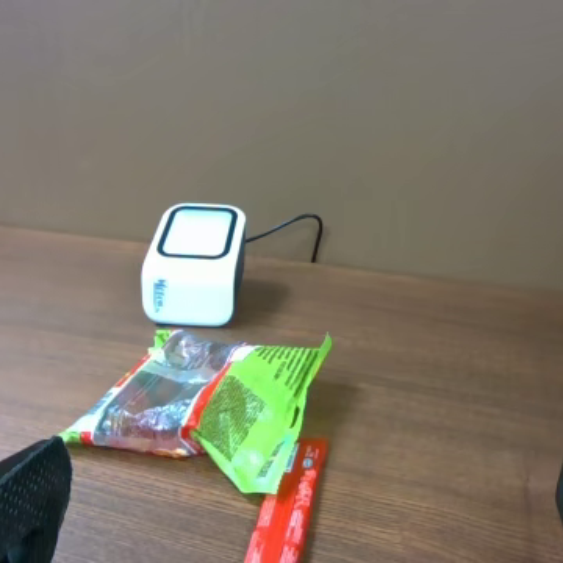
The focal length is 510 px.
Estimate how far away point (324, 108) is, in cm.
55.9
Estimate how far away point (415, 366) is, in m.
0.45
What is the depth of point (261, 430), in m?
0.34
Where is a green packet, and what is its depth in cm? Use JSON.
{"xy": [210, 398], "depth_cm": 33.2}
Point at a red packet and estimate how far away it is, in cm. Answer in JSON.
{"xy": [285, 509], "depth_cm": 30.4}
